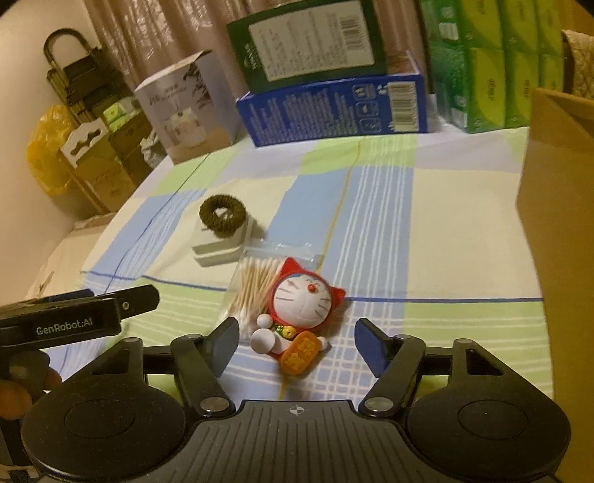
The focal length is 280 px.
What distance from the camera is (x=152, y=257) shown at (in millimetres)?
324

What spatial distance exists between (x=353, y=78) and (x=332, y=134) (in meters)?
0.09

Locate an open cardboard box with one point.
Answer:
(559,207)

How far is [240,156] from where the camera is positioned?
17.49 inches

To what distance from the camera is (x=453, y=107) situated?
33.1 cm

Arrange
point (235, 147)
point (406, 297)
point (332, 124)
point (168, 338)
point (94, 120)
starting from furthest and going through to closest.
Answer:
point (94, 120)
point (235, 147)
point (332, 124)
point (168, 338)
point (406, 297)

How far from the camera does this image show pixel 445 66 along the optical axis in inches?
11.75

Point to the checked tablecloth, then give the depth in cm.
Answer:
(372, 222), 26.0 cm

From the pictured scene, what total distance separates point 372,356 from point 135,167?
119.2 centimetres

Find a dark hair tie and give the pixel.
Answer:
(222, 216)

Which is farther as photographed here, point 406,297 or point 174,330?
point 174,330

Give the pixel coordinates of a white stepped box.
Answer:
[221, 248]

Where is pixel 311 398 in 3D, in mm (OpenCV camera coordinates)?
(10, 103, 164)

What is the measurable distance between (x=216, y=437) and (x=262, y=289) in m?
0.17

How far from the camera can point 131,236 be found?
1.239 feet

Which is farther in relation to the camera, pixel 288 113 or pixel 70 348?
pixel 288 113

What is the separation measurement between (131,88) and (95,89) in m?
0.27

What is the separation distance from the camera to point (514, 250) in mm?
191

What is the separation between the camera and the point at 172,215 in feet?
1.24

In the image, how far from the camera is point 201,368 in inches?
2.83

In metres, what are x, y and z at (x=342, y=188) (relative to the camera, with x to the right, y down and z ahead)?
(0.051, -0.059, 0.308)
